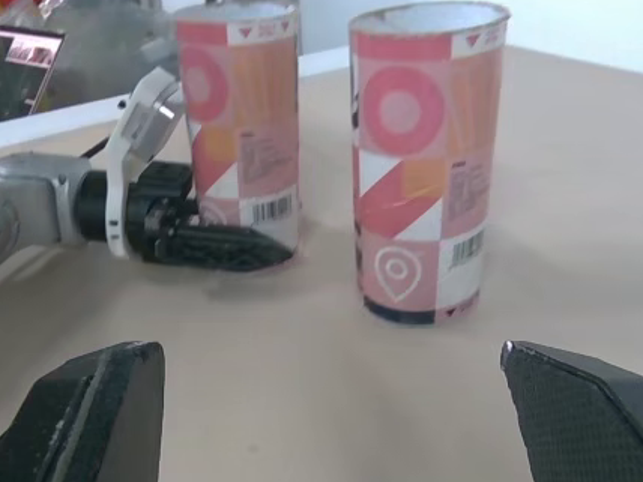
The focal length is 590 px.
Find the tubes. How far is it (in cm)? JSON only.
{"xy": [424, 155], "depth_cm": 25.8}
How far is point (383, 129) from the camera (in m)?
0.261
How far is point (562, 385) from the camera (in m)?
0.083
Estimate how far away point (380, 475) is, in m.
0.230
